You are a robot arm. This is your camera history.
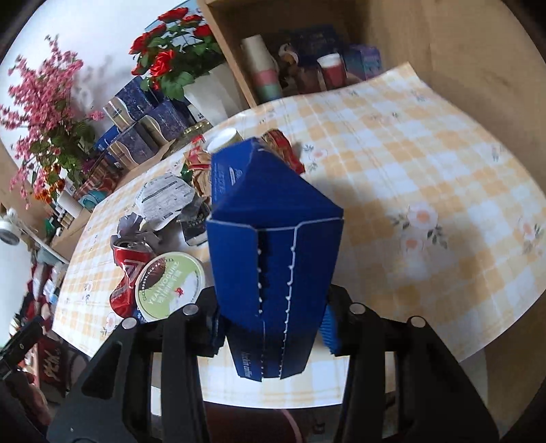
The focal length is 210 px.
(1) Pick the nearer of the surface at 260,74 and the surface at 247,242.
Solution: surface at 247,242
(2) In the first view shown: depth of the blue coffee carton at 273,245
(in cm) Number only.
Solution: 6.5
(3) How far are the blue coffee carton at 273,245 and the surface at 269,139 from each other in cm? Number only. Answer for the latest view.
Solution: 25.1
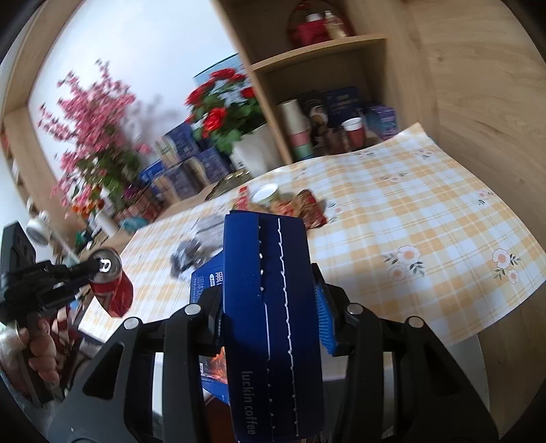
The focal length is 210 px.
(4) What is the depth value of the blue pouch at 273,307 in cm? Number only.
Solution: 8.5
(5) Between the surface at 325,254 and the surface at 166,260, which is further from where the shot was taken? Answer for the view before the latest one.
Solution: surface at 166,260
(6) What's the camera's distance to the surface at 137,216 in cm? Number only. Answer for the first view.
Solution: 26.2
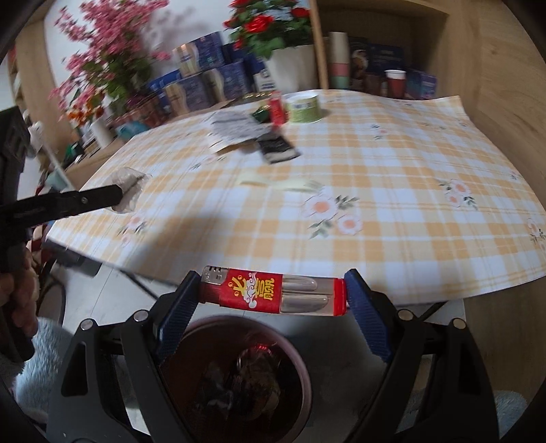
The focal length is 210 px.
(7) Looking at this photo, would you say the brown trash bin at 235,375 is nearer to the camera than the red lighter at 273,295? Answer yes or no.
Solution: no
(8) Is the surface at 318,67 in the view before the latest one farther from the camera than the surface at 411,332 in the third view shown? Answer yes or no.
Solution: yes
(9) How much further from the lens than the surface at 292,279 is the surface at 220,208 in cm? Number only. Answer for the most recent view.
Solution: 14.7
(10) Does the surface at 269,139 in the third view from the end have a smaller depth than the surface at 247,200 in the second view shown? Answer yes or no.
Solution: yes
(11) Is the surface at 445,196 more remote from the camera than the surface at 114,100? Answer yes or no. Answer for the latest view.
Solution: no
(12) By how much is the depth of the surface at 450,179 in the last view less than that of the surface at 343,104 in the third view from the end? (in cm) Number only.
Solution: 17.6
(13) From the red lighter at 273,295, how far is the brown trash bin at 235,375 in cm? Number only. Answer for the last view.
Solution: 36.8
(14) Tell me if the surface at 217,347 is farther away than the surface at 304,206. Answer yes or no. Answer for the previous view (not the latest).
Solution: no
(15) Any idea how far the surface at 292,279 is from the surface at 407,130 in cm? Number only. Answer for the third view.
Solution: 39.8
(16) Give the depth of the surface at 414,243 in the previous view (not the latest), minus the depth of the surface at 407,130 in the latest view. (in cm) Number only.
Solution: -5.3
